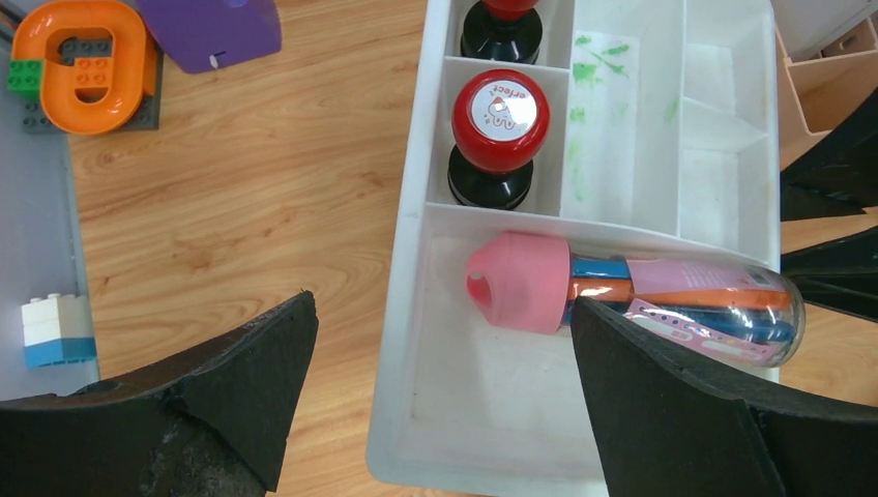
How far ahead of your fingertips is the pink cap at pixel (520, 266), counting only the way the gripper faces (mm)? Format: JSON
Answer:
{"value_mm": 28}
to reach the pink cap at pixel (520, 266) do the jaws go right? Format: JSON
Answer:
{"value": true}
